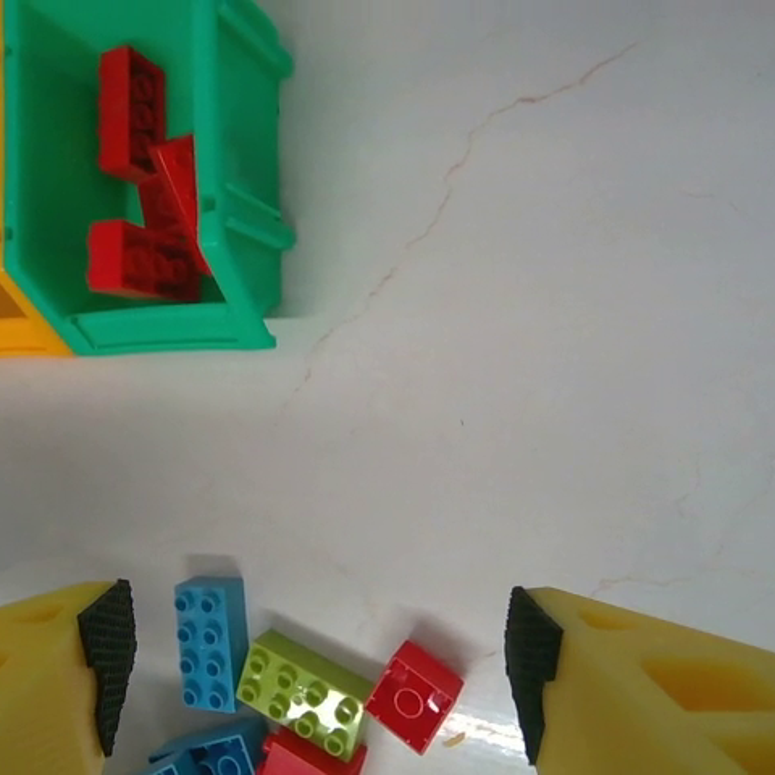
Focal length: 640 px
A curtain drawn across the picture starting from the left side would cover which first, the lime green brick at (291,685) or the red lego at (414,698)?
the lime green brick

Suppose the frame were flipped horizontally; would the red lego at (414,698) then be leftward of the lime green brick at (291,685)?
yes

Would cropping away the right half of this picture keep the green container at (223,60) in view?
yes

